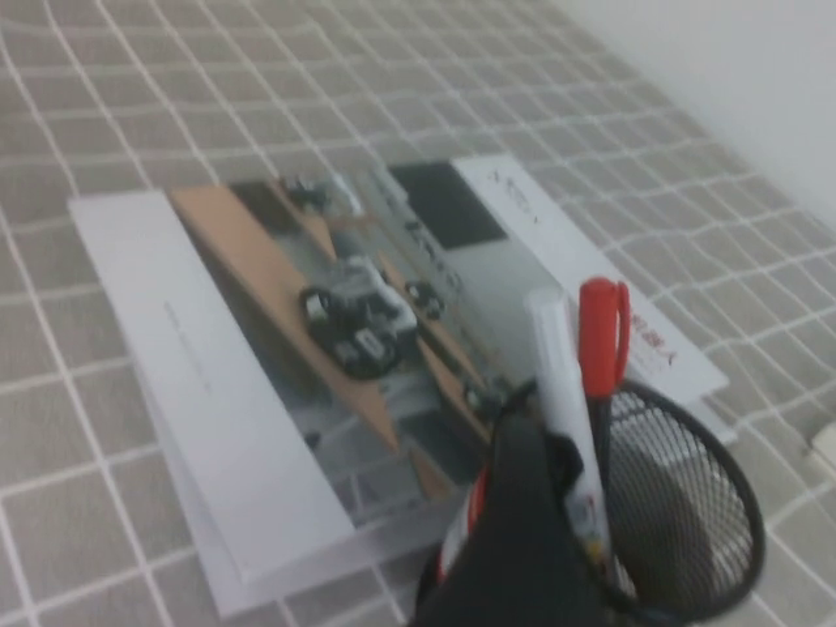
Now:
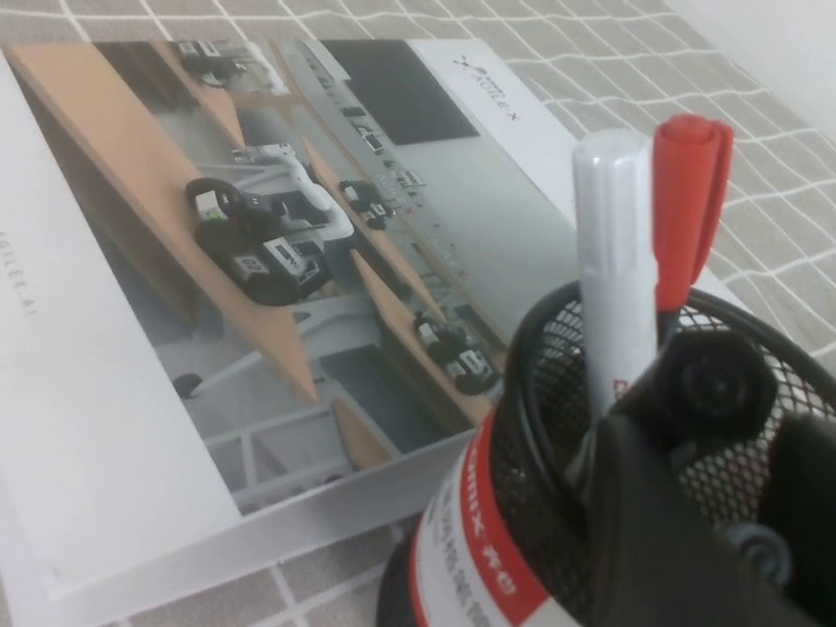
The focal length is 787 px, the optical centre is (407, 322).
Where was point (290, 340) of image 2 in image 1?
[378, 406]
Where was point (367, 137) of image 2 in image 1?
[424, 246]
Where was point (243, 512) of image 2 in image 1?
[356, 526]
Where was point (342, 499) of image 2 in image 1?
[419, 519]
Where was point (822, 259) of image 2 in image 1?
[796, 326]
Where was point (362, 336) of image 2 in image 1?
[427, 402]
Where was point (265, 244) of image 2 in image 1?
[356, 335]
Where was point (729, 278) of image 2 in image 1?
[709, 348]
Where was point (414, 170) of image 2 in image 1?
[460, 270]
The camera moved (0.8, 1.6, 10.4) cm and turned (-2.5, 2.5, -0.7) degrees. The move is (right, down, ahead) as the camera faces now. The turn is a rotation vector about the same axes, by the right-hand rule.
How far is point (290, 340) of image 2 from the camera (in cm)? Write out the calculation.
In image 1: (378, 406)
Lens distortion: small
With the camera's turn undone = (378, 406) rotated by (2.5, -2.5, 0.7) degrees = (343, 371)
Shift in x = 343 - 290 = 53 px
Pixels from centre = 343 - 407 = -64 px
Depth = (focal length × move right - pixels from centre × move ahead) / shift = (787 × 0.8 - (-64) × 10.4) / 53 = (629.6 - (-665.6)) / 53 = 1295.2 / 53 = 24.4 cm
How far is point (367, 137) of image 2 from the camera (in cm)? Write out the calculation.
In image 1: (424, 246)
Lens distortion: small
With the camera's turn undone = (424, 246) rotated by (2.5, -2.5, 0.7) degrees = (391, 211)
Shift in y = 211 - 137 = 74 px
Pixels from centre = 211 - 322 = -111 px
Depth = (focal length × move down - pixels from centre × move ahead) / shift = (787 × 1.6 - (-111) × 10.4) / 74 = (1259.2 - (-1154.4)) / 74 = 2413.6 / 74 = 32.6 cm
